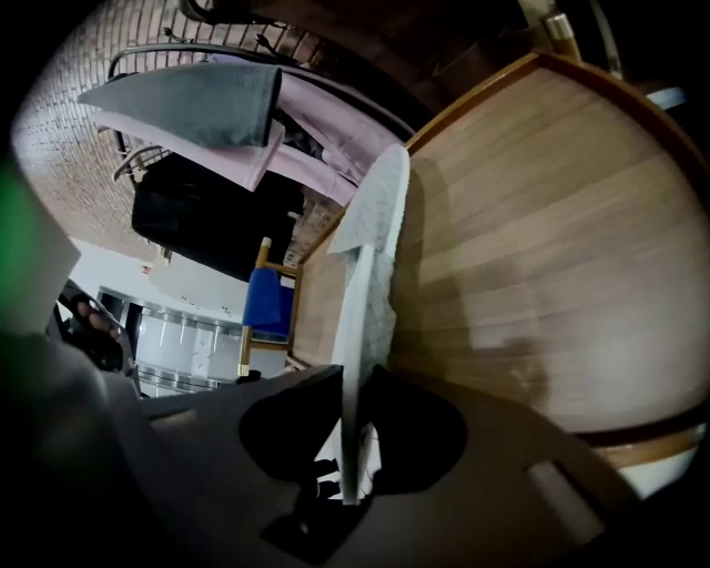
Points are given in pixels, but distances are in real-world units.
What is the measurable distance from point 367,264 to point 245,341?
398 millimetres

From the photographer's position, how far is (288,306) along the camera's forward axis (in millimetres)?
428

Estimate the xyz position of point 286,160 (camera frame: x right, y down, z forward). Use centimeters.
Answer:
(-16.8, -29.6, 33.2)

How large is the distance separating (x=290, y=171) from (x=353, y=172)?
6.30 inches

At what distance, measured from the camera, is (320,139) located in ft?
0.91

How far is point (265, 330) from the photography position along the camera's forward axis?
0.39 meters

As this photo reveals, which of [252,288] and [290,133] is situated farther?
[252,288]

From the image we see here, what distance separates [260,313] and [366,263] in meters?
0.38

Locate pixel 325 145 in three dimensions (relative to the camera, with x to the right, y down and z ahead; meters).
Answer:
(-0.067, -0.291, 0.293)

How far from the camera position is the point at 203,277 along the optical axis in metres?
1.23

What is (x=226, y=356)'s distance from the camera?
1957mm

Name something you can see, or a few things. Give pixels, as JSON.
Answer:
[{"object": "wooden shelf", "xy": [533, 222]}, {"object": "slipper", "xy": [366, 254]}]

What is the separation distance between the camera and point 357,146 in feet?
0.90

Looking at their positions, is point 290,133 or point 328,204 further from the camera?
point 328,204

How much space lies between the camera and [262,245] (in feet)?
1.49

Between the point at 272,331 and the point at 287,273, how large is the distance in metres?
0.16

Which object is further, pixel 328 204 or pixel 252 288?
pixel 328 204

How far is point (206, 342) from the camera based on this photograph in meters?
1.84
